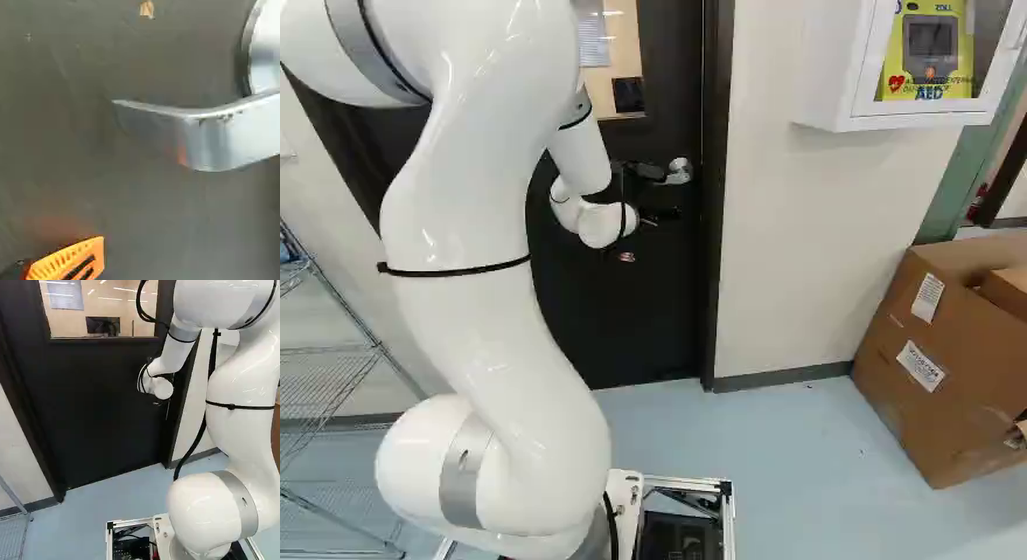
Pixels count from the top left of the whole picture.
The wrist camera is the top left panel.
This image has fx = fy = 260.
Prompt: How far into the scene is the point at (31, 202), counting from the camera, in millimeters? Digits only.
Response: 155

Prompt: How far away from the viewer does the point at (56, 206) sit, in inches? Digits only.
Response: 6.3

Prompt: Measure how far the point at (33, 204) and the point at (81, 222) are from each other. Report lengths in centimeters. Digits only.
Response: 2.9

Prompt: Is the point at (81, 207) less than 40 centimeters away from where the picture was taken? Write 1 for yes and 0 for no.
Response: 1

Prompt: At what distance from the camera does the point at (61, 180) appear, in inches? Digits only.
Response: 6.1

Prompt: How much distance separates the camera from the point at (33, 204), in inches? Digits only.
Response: 6.2

